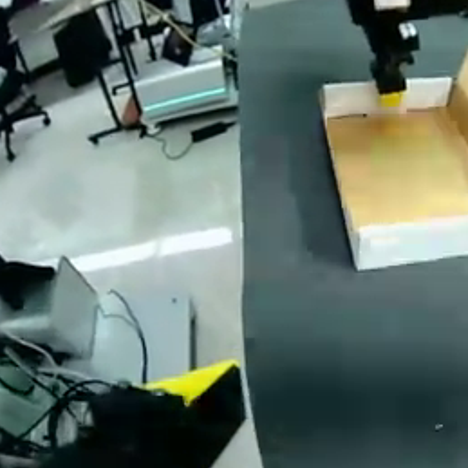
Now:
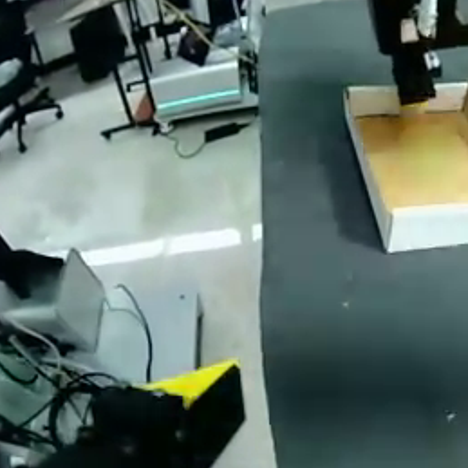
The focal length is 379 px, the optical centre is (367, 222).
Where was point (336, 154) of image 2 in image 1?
[316, 159]
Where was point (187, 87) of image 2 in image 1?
[172, 88]
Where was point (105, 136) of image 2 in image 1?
[93, 141]
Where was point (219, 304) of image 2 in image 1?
[212, 306]
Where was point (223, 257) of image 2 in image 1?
[214, 257]
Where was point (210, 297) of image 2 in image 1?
[203, 299]
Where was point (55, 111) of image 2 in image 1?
[42, 118]
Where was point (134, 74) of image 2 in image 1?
[119, 78]
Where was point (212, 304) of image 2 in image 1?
[205, 306]
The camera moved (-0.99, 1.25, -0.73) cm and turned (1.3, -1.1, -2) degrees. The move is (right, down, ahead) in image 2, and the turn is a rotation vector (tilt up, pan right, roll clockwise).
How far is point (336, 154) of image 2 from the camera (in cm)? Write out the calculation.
Match in image 1: (316, 159)
Lens distortion: small
Without the rotation = (316, 159) rotated by (-1.3, 1.1, 2) degrees = (326, 166)
Parallax in y = 166 − 154 = 12 px
Pixels from centre = 166 − 222 = -56 px
Depth = (focal length × move down − pixels from centre × move ahead) ÷ parallax = (379 × 1.25 − (-56) × (-0.73)) ÷ 12 = (473.75 − 40.88) ÷ 12 = 432.87 ÷ 12 = 36.1 cm
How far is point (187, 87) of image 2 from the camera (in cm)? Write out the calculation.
Match in image 1: (172, 88)
Lens distortion: too large to triangulate
Estimated depth ≈ 153.5 cm
